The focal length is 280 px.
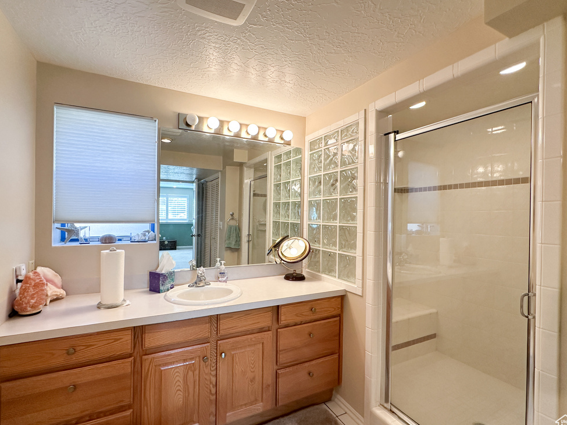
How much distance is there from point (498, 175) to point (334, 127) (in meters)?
1.35

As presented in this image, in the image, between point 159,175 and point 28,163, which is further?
point 159,175

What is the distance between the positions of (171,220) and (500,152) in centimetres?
259

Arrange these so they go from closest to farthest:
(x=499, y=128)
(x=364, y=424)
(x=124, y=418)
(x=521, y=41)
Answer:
(x=521, y=41), (x=124, y=418), (x=364, y=424), (x=499, y=128)

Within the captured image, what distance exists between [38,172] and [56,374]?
1194 mm

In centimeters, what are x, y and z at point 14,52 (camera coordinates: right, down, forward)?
(-138, -83, 144)

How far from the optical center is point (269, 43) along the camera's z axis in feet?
4.93

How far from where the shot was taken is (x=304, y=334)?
6.37 ft

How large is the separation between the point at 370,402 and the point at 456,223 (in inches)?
61.9

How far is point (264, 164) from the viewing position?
2.49 metres

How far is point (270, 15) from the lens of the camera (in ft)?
4.27

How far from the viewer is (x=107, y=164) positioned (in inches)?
75.5

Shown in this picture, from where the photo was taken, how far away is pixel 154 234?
2.05 meters

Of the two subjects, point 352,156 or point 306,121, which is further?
point 306,121

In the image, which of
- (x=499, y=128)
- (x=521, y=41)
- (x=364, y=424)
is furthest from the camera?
(x=499, y=128)

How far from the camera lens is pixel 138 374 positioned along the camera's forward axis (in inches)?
57.5

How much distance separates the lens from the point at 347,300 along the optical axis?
208 cm

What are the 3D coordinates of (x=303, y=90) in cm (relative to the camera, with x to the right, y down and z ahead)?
(15, -91, 207)

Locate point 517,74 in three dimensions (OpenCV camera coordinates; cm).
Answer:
(125, -74, 150)

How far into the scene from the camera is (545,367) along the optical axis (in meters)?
1.04

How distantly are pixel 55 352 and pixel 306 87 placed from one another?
2.11 meters

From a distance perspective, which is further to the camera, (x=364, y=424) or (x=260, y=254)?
(x=260, y=254)

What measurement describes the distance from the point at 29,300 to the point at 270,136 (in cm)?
192
